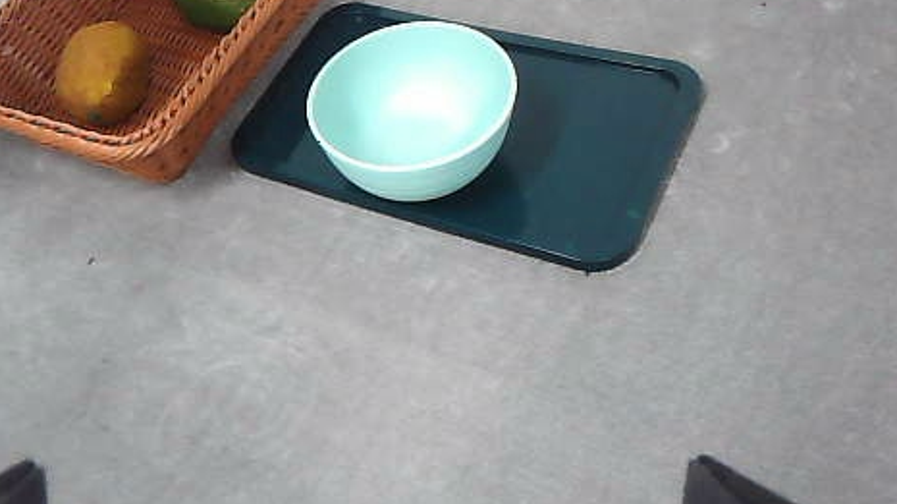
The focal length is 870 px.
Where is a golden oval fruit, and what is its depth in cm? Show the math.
Pixel: (103, 70)
Opposite edges: (54, 75), (149, 75)
Size in pixels = 149 - 54 = 95 px
Physical size ~ 6.2 cm
Distance from the camera = focal length * physical size / size in pixels = 870 * 6.2 / 95 = 56.8 cm
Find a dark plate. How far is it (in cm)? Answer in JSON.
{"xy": [600, 155], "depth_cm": 51.5}
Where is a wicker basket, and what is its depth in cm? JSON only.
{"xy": [24, 58], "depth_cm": 61.6}
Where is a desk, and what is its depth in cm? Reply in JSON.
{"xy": [504, 437], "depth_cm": 42.7}
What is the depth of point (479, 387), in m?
0.446
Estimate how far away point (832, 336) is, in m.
0.427
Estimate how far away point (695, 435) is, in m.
0.411
